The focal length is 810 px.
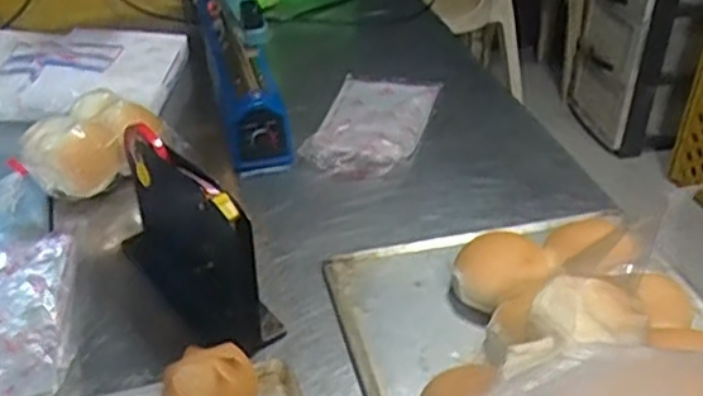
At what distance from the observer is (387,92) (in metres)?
1.035

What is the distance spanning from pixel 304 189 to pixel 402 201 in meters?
0.114

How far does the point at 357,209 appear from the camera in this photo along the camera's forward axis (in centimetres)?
93.3

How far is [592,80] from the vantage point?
79.02 inches

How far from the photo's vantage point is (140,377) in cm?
68.7

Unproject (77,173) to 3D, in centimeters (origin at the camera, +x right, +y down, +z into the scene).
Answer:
(-29.3, -2.6, 85.0)

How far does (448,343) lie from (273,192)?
0.297 m

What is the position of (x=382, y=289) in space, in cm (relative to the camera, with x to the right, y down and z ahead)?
(2.9, 8.6, 76.4)

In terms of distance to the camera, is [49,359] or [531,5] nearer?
[49,359]

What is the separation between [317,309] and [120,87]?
384 millimetres

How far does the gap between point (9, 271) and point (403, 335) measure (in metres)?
0.372

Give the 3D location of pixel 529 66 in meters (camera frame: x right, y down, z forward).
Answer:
(0.428, -0.317, 2.007)

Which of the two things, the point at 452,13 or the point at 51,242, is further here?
the point at 452,13

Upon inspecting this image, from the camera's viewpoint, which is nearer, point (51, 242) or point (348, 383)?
point (348, 383)

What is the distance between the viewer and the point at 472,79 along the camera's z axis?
108.8 cm

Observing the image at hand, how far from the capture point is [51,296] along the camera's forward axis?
71.1 cm

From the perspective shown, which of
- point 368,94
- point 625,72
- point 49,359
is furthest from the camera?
point 625,72

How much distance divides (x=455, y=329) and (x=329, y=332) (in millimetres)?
114

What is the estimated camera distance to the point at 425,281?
0.770 meters

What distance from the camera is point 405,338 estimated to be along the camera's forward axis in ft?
2.388

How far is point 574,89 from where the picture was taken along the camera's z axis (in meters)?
2.042

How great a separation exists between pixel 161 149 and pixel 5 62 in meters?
0.421

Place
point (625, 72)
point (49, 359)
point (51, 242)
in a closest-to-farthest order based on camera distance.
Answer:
point (49, 359), point (51, 242), point (625, 72)
